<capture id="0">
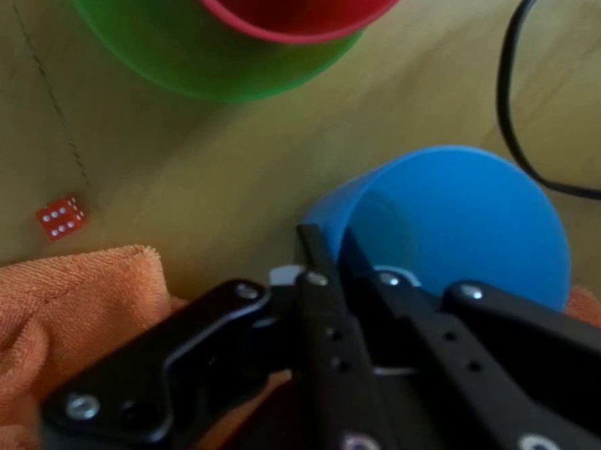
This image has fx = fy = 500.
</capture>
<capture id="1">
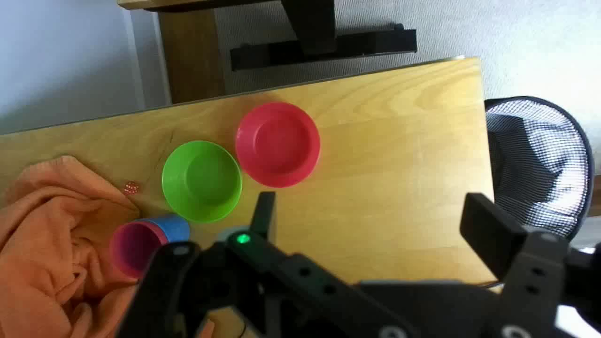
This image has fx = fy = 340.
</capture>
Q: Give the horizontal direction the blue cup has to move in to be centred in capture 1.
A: right
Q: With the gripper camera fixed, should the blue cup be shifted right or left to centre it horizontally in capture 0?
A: left
